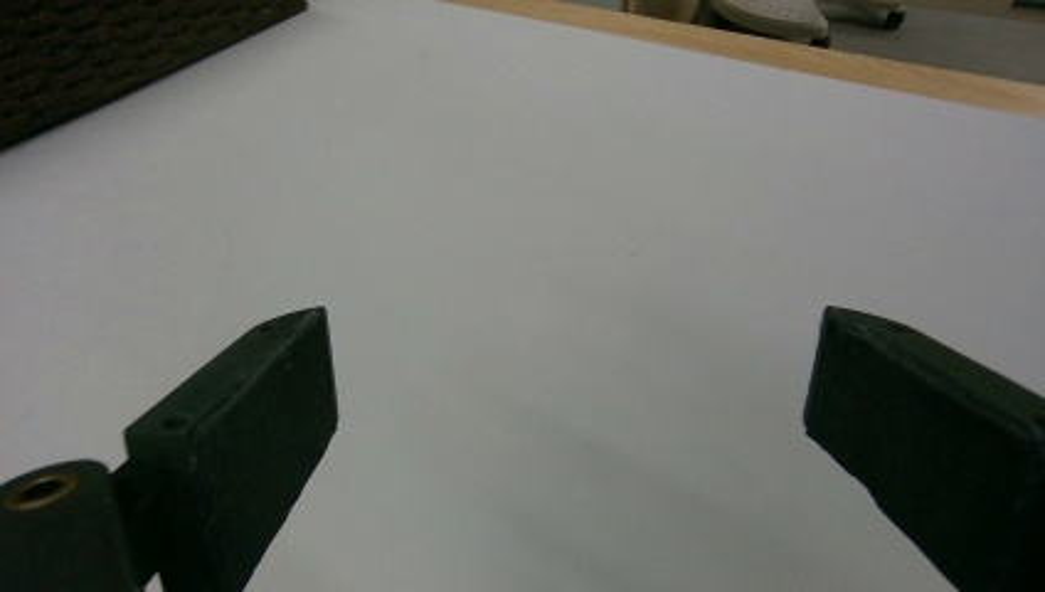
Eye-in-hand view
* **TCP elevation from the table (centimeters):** 9.0
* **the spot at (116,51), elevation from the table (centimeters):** 3.2
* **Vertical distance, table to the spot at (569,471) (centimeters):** 0.0
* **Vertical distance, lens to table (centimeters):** 17.8
